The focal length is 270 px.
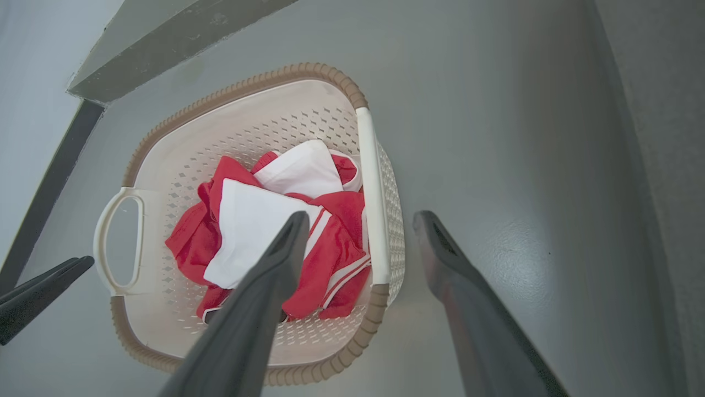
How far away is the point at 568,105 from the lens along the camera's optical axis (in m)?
0.243

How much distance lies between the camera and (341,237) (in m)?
0.265

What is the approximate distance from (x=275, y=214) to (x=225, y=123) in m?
0.104

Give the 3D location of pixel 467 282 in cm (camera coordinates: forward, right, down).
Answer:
(7.3, 3.1, 2.3)

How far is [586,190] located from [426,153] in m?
0.144

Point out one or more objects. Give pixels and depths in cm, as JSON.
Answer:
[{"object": "laundry basket", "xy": [165, 154], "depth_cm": 28.6}]

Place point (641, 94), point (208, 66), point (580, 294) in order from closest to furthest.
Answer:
1. point (641, 94)
2. point (580, 294)
3. point (208, 66)

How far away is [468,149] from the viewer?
0.915ft

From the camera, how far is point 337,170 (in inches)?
11.43

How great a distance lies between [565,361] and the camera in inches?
8.23

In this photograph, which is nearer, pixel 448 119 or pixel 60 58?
pixel 448 119

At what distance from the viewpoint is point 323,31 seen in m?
0.389

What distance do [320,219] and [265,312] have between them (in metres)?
0.195

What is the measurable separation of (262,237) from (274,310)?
0.689 feet

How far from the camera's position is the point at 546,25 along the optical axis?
263 mm

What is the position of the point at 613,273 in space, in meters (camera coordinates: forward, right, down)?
(0.206, 0.205, 0.060)

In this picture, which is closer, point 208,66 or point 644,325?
point 644,325

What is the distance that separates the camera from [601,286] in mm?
208
